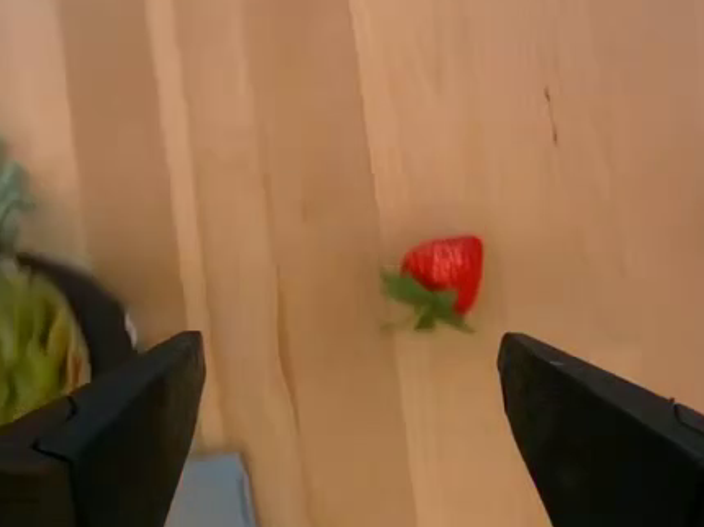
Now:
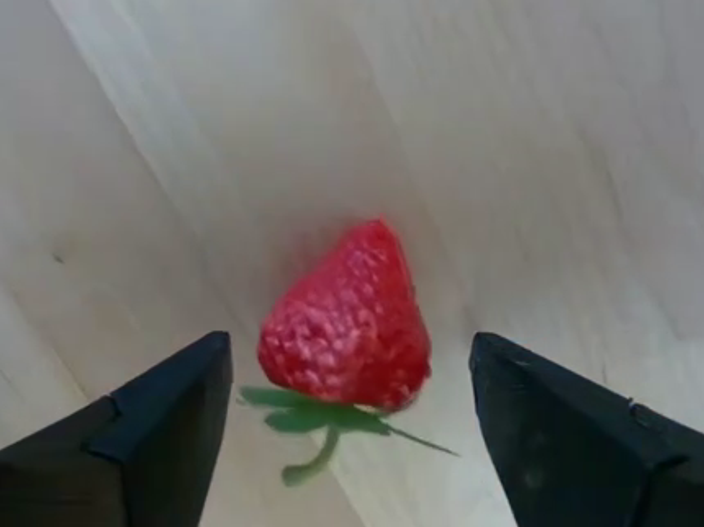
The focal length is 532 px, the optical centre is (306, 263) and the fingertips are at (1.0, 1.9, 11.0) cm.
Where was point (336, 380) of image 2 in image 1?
[445, 278]
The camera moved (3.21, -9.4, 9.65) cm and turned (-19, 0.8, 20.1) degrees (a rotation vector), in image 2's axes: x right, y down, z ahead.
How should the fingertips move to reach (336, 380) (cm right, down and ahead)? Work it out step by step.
In image 1: (445, 278)
Lens distortion: small
Without the rotation = (445, 278) rotated by (19, -0.8, -20.1) degrees = (410, 49)
Disparity in y = 49 − 380 = -331 px
Pixels from centre = 49 − 263 = -214 px
Depth = (focal length × move down − pixels from centre × move ahead) / disparity = (532 × (-9.4) − (-214) × 9.65) / (-331) = (-5000.8 − (-2065.1)) / (-331) = -2935.7 / (-331) = 8.9 cm
Right of the camera = (x − centre x) × depth / focal length = (336 − 306) × 8.9 / 532 = 0.5 cm
Down from the camera = (y − centre y) × depth / focal length = (380 − 263) × 8.9 / 532 = 2.0 cm
From the fingertips = (right, down, depth) − fingertips = (0.5, 2.0, 8.9) − (1.0, 1.9, 11.0) = (-0.5, 0.1, -2.1) cm
If I closed now, would that point be between the fingertips? yes
